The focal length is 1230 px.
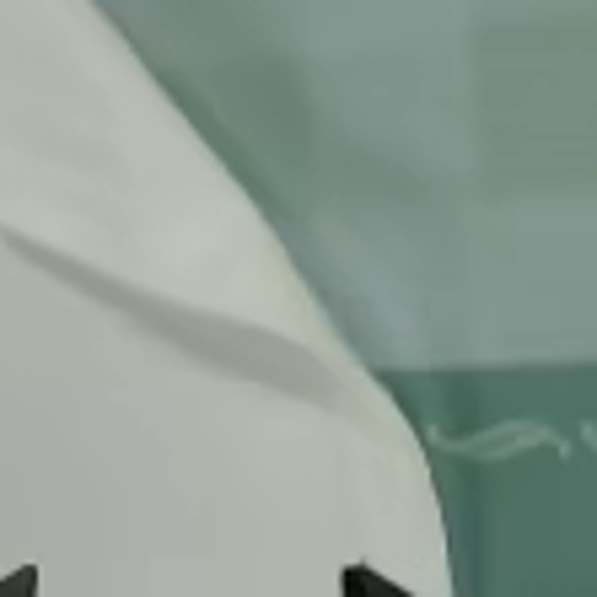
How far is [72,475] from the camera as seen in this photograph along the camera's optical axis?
343 mm

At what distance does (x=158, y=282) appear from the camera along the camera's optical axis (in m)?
0.33

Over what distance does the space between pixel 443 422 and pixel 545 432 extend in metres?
0.03

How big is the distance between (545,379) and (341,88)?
3.32 inches

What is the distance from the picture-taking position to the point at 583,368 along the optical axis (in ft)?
0.96

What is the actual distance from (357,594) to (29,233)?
184 mm

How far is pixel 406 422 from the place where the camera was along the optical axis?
1.021 feet

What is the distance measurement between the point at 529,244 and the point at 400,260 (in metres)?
0.03

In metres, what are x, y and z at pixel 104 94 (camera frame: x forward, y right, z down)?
(0.324, -0.051, -0.054)

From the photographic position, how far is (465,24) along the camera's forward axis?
0.938ft

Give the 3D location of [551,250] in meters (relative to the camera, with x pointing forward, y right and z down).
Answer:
(0.289, 0.057, -0.011)

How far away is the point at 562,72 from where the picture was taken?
0.918 feet

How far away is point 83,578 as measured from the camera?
0.34m

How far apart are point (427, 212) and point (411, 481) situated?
68mm

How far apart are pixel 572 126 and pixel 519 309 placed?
0.04m

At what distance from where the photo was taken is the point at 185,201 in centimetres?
32.2

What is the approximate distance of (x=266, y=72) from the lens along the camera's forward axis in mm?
308

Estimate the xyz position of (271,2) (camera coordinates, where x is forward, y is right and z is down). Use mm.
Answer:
(303, -7, -72)
